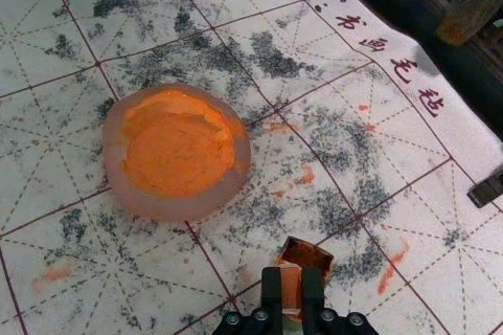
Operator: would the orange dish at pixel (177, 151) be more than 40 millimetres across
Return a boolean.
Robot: true
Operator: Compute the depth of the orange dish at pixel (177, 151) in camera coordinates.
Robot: 267 millimetres
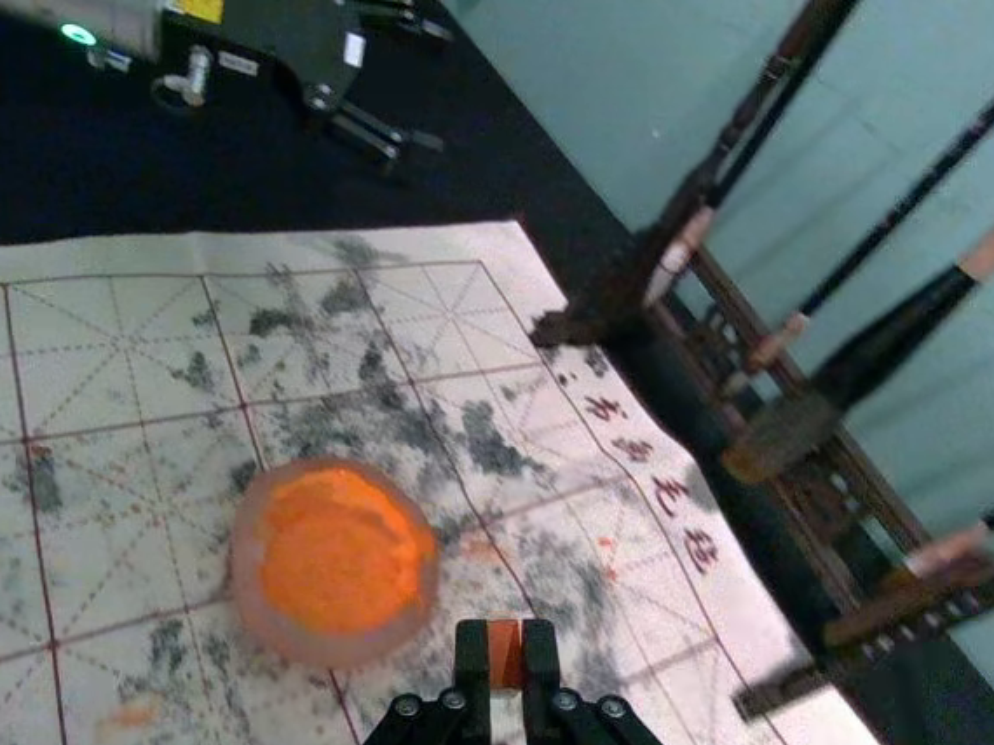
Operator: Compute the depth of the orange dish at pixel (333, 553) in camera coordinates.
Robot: 310 millimetres
